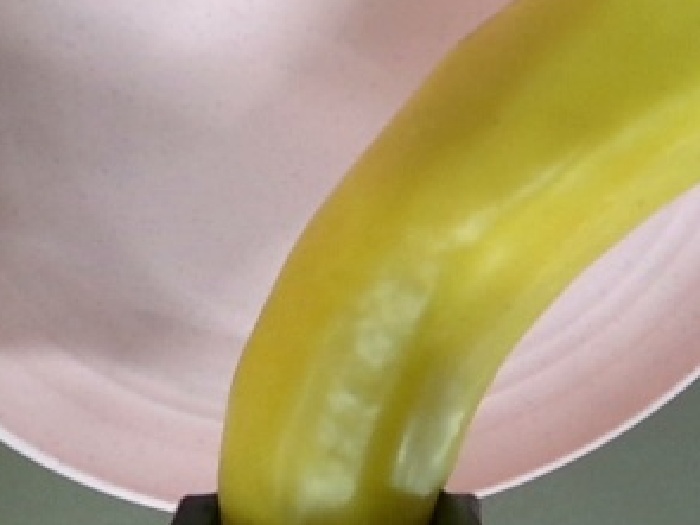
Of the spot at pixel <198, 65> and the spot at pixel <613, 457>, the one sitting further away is the spot at pixel <613, 457>.
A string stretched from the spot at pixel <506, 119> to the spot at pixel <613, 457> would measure seventeen centimetres.
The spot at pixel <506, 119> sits thirteen centimetres from the camera.
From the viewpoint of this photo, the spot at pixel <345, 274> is thirteen centimetres away.
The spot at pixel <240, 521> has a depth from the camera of fifteen centimetres.
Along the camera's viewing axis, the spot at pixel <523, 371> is twenty-three centimetres out.
